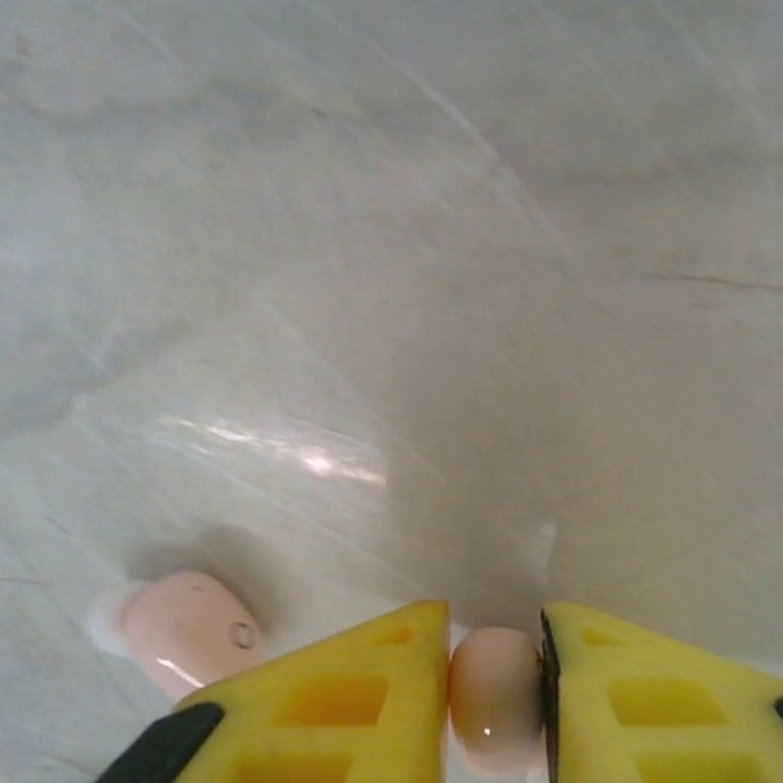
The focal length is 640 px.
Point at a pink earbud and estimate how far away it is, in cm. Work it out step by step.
Position in the image: (180, 627)
Endpoints: (122, 655), (240, 602)
Apparent size = sqrt((240 - 122)^2 + (655 - 602)^2) = 129 px
Physical size ≈ 1.9 cm
Distance = focal length * physical size / apparent size = 640 * 1.9 / 129 = 9.4 cm
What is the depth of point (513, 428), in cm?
8.4
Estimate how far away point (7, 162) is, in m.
0.081
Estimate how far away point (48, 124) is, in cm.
7.8
